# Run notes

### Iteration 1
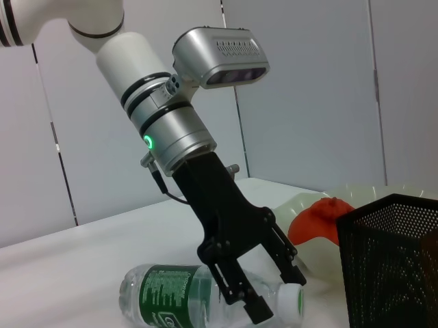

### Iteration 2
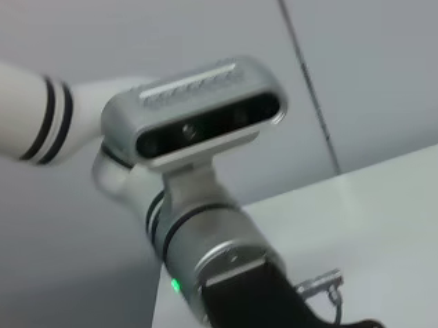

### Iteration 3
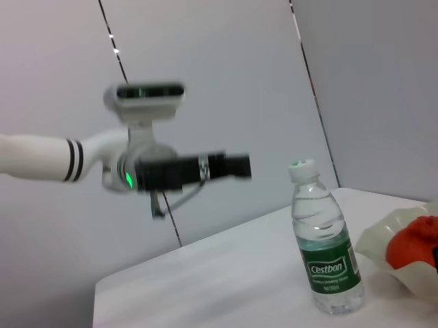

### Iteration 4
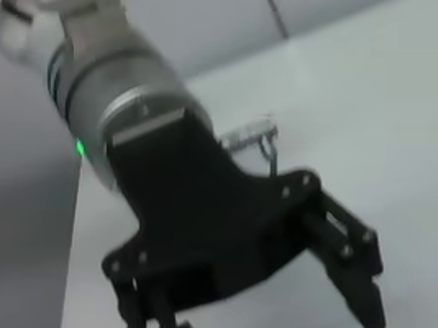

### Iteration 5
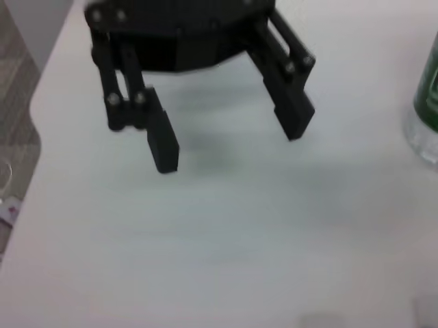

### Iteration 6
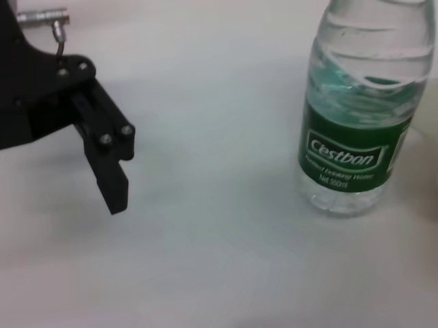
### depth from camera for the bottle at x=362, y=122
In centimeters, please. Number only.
21.0

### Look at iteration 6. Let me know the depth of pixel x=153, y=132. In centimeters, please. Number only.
33.5

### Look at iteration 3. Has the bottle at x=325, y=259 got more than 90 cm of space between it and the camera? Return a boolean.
false

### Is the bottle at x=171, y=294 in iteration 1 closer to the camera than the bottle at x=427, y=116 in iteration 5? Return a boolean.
false

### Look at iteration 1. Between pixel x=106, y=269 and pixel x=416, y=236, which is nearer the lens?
pixel x=416, y=236

